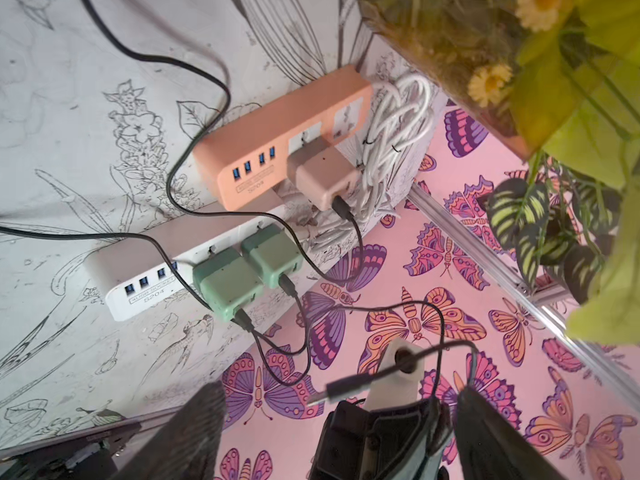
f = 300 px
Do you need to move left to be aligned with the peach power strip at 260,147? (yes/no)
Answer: yes
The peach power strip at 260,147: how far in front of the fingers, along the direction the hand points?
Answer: About 15.5 centimeters, forward only.
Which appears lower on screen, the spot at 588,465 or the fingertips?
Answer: In the image, the spot at 588,465 appears lower than the fingertips.
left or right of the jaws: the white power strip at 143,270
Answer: My answer: left.
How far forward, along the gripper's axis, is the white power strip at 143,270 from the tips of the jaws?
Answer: Around 11.5 centimeters to go.
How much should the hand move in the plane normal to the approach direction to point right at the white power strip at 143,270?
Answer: You'd move 13.8 centimeters left and 3.1 centimeters down.
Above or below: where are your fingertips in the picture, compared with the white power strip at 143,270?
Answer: In the picture, the fingertips are below the white power strip at 143,270.
